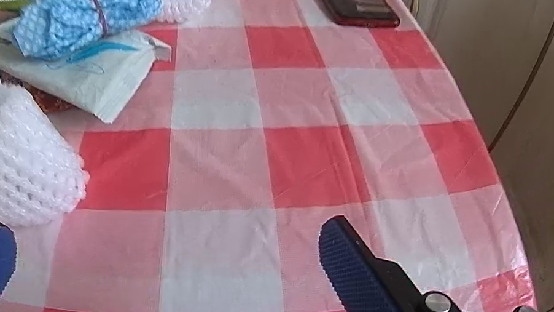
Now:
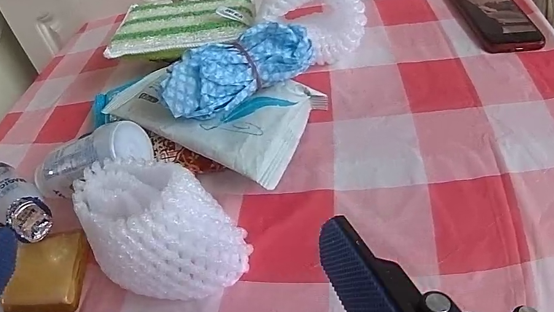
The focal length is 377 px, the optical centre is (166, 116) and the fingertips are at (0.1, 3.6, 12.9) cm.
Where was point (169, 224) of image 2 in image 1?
[6, 138]
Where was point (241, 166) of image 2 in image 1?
[80, 100]
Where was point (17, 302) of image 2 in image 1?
out of view
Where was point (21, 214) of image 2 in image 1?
out of view
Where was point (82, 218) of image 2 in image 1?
out of view
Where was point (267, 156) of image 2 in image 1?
[106, 93]
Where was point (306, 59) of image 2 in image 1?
[152, 10]
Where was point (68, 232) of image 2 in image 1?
out of view
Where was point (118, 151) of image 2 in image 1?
out of view
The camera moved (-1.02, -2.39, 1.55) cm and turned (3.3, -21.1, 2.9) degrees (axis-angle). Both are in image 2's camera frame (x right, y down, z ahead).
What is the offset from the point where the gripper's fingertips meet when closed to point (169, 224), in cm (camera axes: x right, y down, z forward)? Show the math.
Match in image 1: (6, 138)
Lens distortion: small
Without the rotation = (6, 138) rotated by (-3.3, 21.1, -2.9) degrees = (155, 162)
Disparity in y = 162 − 224 = -62 px
Pixels from centre = 162 − 116 = 46 px
Depth = (focal length × move down − pixels from centre × move ahead) / disparity = (377 × (-2.39) − 46 × 1.55) / (-62) = (-901.03 − 71.3) / (-62) = -972.33 / (-62) = 15.7 cm
Right of the camera = (x − centre x) × depth / focal length = (169 − 166) × 15.7 / 377 = 0.1 cm
Down from the camera = (y − centre y) × depth / focal length = (224 − 116) × 15.7 / 377 = 4.5 cm
Offset = (right, down, depth) − fingertips = (0.1, 4.5, 15.7) − (0.1, 3.6, 12.9) = (0.0, 0.9, 2.8) cm
Between the fingers? no
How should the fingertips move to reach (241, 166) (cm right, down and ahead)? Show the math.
Match in image 1: (80, 100)
Lens distortion: small
Without the rotation = (80, 100) rotated by (-3.3, 21.1, -2.9) degrees = (221, 123)
Disparity in y = 123 − 166 = -43 px
Pixels from centre = 123 − 116 = 7 px
Depth = (focal length × move down − pixels from centre × move ahead) / disparity = (377 × (-2.39) − 7 × 1.55) / (-43) = (-901.03 − 10.85) / (-43) = -911.88 / (-43) = 21.2 cm
Right of the camera = (x − centre x) × depth / focal length = (241 − 166) × 21.2 / 377 = 4.2 cm
Down from the camera = (y − centre y) × depth / focal length = (166 − 116) × 21.2 / 377 = 2.8 cm
Offset = (right, down, depth) − fingertips = (4.2, 2.8, 21.2) − (0.1, 3.6, 12.9) = (4.1, -0.8, 8.3) cm
Between the fingers? no
